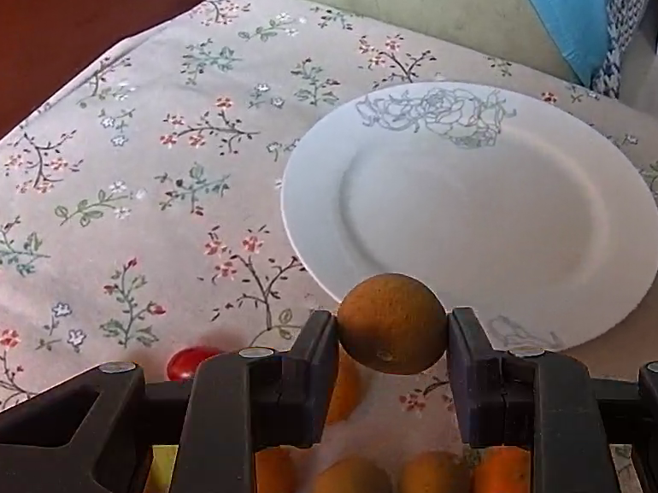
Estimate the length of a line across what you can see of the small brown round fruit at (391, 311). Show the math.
Real span ≈ 2.4 cm
Endpoints: (391, 273), (391, 374)
Span in pixels = 374 - 273 = 101 px
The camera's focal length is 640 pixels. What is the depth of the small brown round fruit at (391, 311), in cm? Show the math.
Distance from the camera = focal length * real span / span in pixels = 640 * 2.4 / 101 = 15.2 cm
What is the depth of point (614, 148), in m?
0.377
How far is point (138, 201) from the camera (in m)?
0.330
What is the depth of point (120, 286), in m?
0.285
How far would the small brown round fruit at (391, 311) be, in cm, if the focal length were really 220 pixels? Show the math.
Distance from the camera = focal length * real span / span in pixels = 220 * 2.4 / 101 = 5.2 cm
